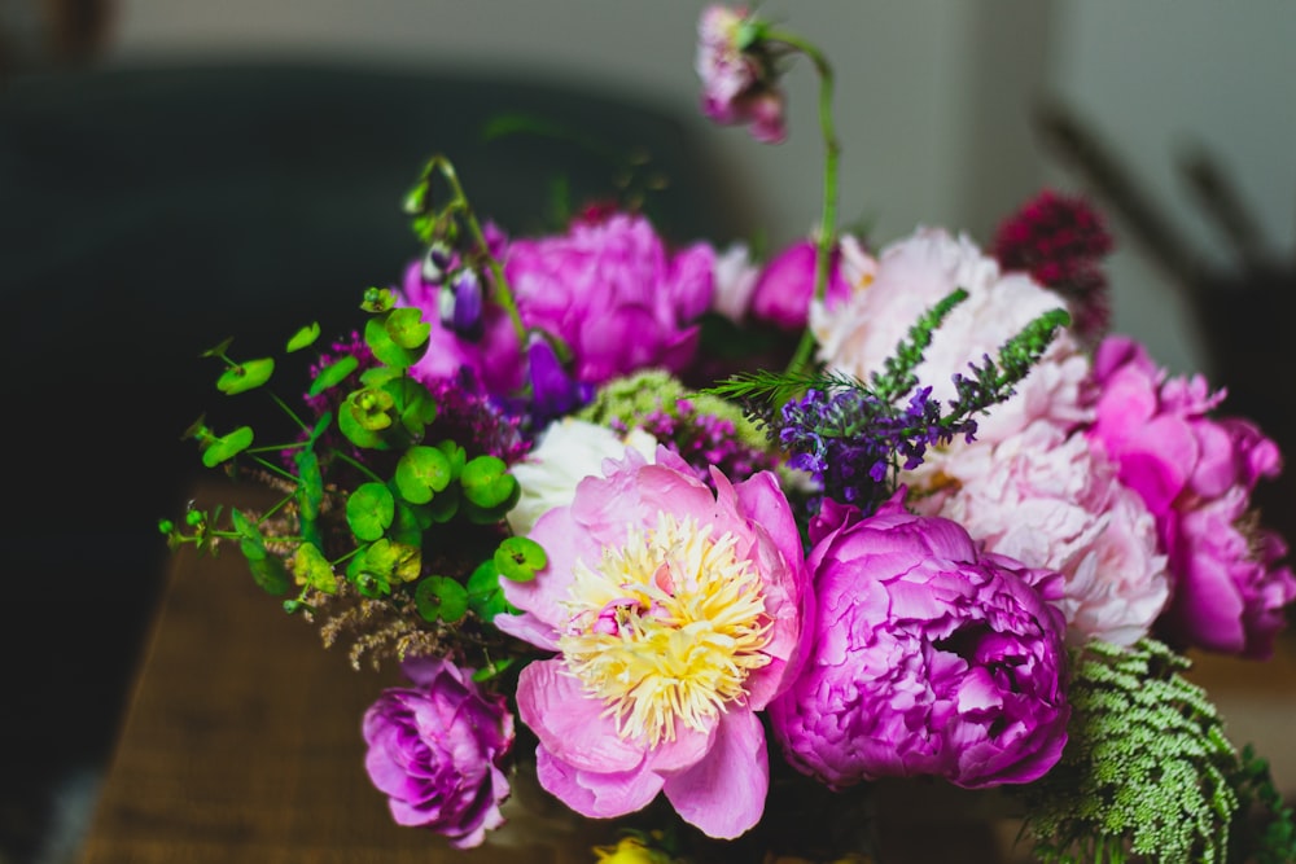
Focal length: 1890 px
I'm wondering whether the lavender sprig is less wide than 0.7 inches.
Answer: No.
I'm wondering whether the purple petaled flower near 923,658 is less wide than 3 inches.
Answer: No.
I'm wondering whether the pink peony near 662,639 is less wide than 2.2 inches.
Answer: No.
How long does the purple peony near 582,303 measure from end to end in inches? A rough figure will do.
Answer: I'd guess 4 inches.
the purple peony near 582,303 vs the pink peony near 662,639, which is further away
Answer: It's the purple peony.
